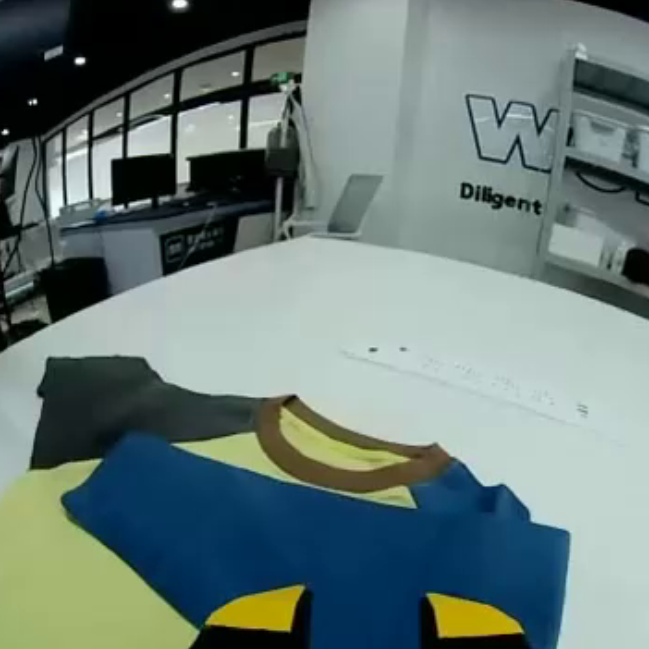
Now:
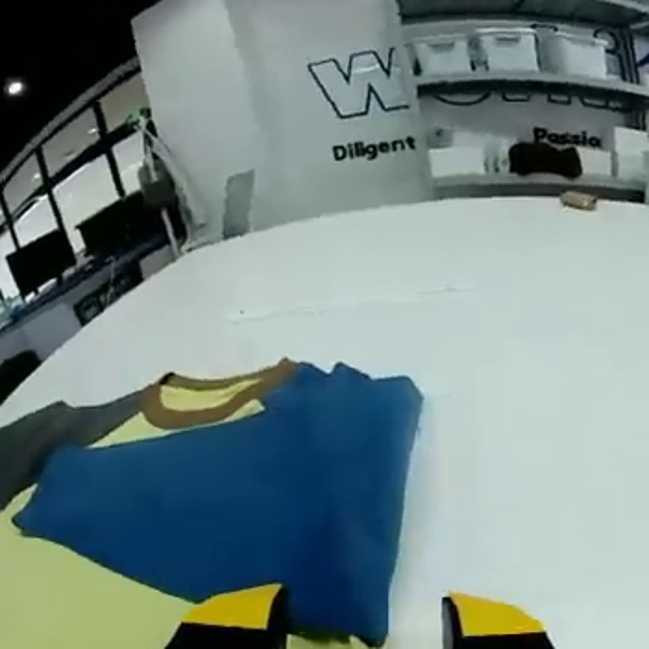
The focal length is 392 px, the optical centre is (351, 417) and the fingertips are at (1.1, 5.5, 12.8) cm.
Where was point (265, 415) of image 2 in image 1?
[414, 512]
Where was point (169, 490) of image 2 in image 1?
[268, 545]
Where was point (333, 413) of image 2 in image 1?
[489, 542]
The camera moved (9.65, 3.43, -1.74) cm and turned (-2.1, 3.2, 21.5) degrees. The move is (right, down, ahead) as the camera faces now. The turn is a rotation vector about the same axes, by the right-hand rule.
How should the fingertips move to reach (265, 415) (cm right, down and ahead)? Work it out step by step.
Same point in image 1: (414, 512)
Lens distortion: small
With the camera's turn undone = (414, 512) rotated by (2.1, -3.2, -21.5) degrees = (419, 471)
Shift in x = 419 - 265 = 154 px
Pixels from centre = 419 - 351 = 68 px
Depth = (focal length * move right - pixels from centre * move ahead) / shift = (392 * 9.65 - 68 * (-1.74)) / 154 = (3782.8 - (-118.32)) / 154 = 3901.12 / 154 = 25.3 cm
Right of the camera ~ -5.7 cm
Down from the camera ~ -0.2 cm
From the fingertips = (right, down, depth) - fingertips = (-5.7, -0.2, 25.3) - (1.1, 5.5, 12.8) = (-6.8, -5.7, 12.5) cm
Between the fingers? no
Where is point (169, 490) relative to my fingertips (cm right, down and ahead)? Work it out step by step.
Same point in image 1: (268, 545)
Lens distortion: too large to triangulate
Depth by eye ~ 21.3 cm
Right of the camera ~ -10.9 cm
Down from the camera ~ 4.4 cm
From the fingertips = (right, down, depth) - fingertips = (-10.9, 4.4, 21.3) - (1.1, 5.5, 12.8) = (-12.0, -1.1, 8.5) cm
Between the fingers? no
